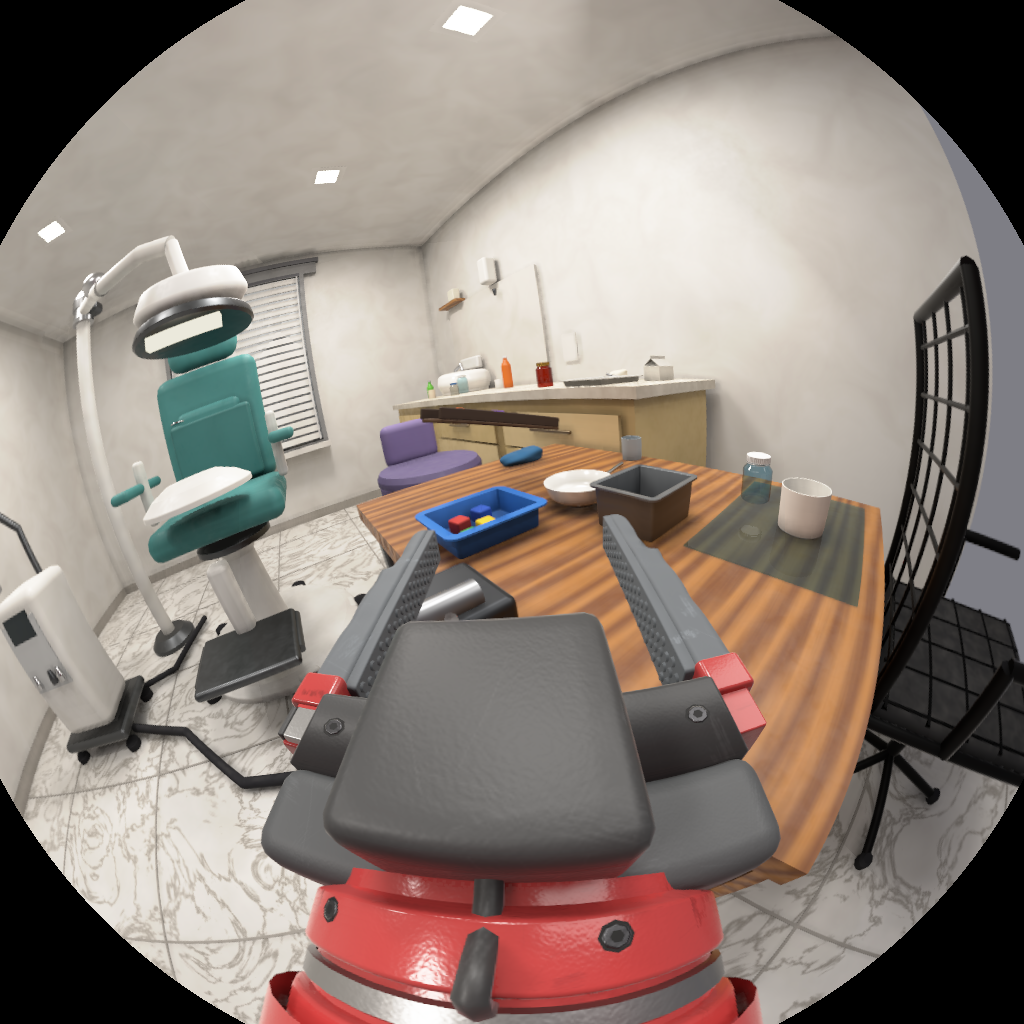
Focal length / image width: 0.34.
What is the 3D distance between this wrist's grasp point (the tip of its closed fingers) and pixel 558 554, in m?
0.457

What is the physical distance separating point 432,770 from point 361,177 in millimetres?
3259

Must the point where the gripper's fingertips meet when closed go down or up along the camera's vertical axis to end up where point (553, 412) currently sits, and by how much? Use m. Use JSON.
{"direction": "up", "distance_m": 0.459}

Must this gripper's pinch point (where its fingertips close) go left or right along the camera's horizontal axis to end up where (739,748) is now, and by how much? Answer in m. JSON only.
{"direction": "right", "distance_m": 0.034}

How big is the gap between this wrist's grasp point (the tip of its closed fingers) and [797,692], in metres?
0.358

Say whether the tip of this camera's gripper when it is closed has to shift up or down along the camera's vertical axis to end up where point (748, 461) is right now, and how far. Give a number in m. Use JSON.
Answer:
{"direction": "up", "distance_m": 0.129}

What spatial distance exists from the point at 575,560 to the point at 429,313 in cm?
410.4

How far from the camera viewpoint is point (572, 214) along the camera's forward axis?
1702mm

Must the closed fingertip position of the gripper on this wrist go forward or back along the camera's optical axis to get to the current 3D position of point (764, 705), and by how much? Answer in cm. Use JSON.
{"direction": "forward", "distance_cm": 8.2}

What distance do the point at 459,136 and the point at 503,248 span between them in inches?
42.39

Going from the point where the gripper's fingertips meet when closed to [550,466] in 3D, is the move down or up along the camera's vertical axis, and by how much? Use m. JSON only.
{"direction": "up", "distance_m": 0.167}

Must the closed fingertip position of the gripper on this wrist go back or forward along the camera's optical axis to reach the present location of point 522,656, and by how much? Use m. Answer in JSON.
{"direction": "back", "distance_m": 0.127}

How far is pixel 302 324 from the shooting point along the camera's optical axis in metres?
2.828

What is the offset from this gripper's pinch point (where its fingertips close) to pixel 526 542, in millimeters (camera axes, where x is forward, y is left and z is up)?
(507, -24, -46)

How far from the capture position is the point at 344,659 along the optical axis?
0.083 metres

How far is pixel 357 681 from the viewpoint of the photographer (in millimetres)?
77

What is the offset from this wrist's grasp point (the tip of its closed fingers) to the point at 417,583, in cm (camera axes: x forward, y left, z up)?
(-3.5, 4.1, -1.6)

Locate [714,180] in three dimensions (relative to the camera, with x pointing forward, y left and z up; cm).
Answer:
(94.6, -100.9, 165.2)

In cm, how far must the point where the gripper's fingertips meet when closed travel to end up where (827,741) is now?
36.2

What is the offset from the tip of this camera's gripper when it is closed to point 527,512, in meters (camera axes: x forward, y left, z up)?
(0.510, -0.026, 0.012)
